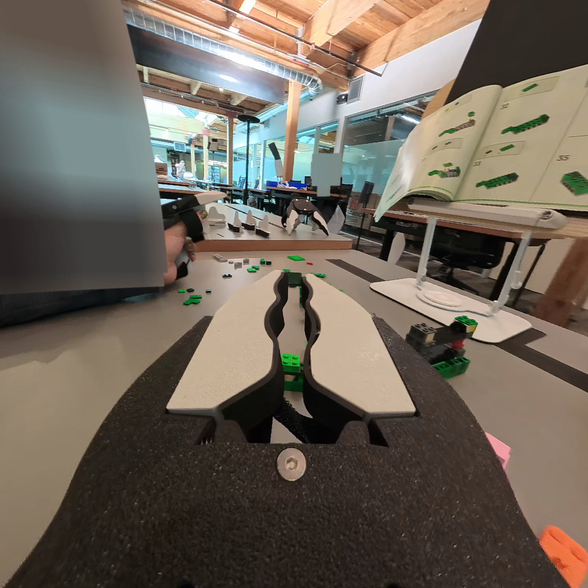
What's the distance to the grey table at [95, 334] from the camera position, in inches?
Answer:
10.4
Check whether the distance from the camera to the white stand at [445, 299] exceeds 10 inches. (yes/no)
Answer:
Yes
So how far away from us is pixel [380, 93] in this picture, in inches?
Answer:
178.0
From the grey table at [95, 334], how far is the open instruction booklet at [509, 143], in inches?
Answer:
22.6
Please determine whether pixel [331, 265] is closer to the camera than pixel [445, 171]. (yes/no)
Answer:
No
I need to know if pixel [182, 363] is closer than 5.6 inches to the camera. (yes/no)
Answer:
Yes
